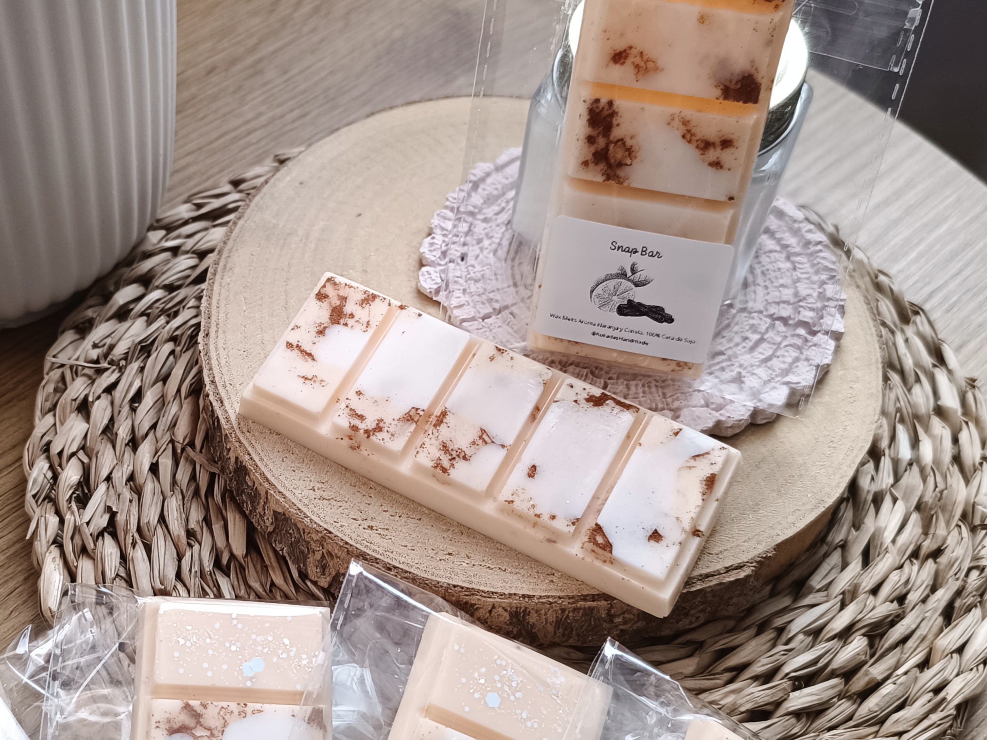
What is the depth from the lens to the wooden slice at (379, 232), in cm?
37.0
